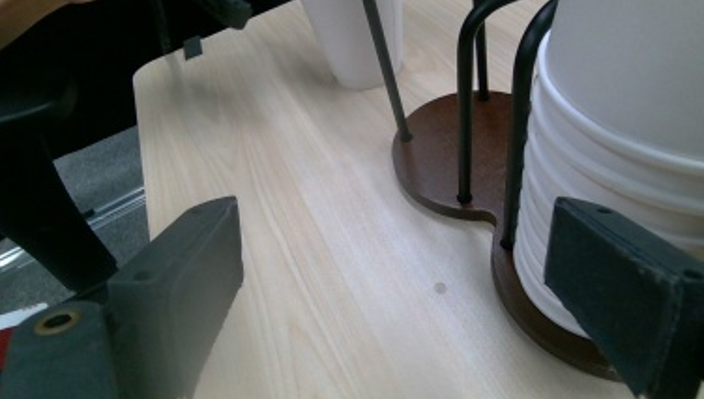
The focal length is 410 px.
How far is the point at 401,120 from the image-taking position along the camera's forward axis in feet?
0.852

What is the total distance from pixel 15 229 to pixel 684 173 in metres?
0.527

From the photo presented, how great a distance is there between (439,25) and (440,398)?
1.055ft

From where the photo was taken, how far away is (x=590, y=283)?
0.082m

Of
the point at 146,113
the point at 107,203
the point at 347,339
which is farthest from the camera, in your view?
the point at 107,203

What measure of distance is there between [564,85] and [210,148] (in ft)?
0.938

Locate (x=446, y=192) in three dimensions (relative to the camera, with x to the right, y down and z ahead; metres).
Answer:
(0.056, -0.005, 0.240)

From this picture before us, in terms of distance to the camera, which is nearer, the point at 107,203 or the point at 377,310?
the point at 377,310

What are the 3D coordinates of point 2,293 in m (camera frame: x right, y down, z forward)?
(-1.024, 0.274, 1.208)

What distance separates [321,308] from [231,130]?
189 mm

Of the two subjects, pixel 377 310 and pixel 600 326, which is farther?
pixel 377 310

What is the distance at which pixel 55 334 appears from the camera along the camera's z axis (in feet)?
0.191

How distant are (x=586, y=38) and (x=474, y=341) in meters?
0.146

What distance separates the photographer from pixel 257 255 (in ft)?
0.839

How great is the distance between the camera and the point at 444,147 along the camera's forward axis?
262 mm

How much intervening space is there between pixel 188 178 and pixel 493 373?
252 millimetres

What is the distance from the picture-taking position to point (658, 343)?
66 mm

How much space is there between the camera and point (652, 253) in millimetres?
70

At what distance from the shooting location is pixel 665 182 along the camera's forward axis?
9.5 cm

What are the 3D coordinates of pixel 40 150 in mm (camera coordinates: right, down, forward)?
(-292, -46, 383)

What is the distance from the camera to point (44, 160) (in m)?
0.391

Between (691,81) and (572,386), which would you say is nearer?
(691,81)

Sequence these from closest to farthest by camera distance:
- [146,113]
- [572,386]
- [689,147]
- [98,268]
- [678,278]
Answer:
[678,278] < [689,147] < [572,386] < [146,113] < [98,268]
